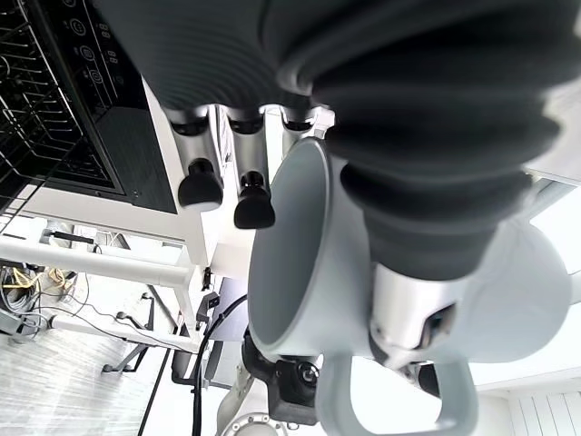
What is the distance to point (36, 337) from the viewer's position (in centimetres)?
114.7

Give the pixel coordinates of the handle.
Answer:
(459,400)

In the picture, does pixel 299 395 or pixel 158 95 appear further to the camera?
pixel 299 395

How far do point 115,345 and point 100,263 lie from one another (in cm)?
142.5

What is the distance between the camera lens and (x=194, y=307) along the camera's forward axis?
809 millimetres

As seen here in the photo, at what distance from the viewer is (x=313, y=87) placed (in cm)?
6.4

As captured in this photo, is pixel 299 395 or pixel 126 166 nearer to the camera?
pixel 299 395

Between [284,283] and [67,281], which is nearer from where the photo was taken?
[284,283]

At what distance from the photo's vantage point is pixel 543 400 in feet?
5.22

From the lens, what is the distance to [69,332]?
1350mm

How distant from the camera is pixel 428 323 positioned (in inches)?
3.38

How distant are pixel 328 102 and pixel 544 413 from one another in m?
2.30

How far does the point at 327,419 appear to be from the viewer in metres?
0.10

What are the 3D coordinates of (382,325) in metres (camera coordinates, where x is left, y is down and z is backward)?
(-0.028, 0.029, -0.091)

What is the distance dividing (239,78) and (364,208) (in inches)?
1.76

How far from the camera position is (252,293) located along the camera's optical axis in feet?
0.51

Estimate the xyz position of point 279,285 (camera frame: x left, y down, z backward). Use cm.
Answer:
(0.8, 2.8, -15.2)

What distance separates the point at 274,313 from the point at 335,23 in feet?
0.39
